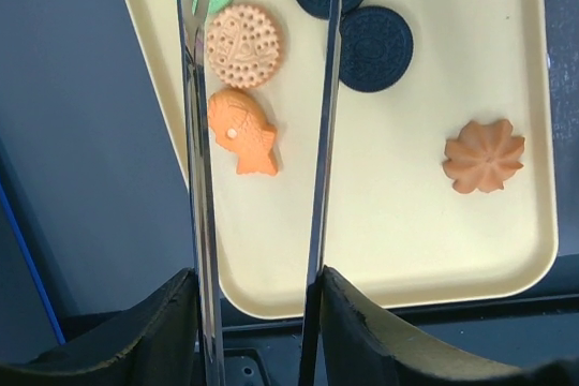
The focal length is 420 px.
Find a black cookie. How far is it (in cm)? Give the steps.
Pixel: (376, 45)
Edge pixels: (376, 6), (376, 91)
Size in the image = 91 - 6 = 85 px
Real size: about 4.4 cm
Depth = focal length * real size / size in the image = 420 * 4.4 / 85 = 21.7 cm
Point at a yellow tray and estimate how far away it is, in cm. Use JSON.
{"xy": [413, 241], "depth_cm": 27.8}
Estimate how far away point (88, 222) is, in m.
0.347
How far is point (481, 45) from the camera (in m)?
0.227
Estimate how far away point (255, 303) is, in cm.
32.5
